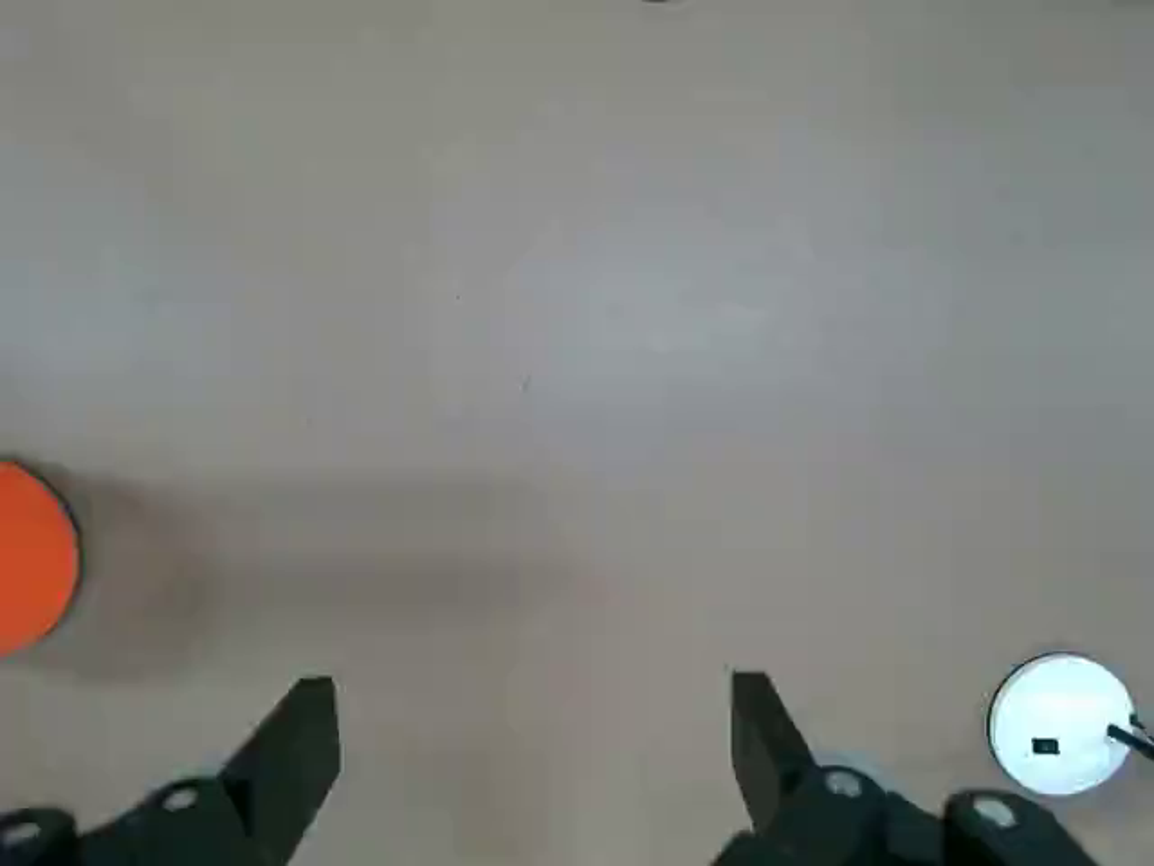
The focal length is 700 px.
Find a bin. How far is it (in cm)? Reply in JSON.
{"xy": [33, 552], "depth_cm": 59.5}
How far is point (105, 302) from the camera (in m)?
0.614
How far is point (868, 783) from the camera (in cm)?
9.6
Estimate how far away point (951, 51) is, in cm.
62.2
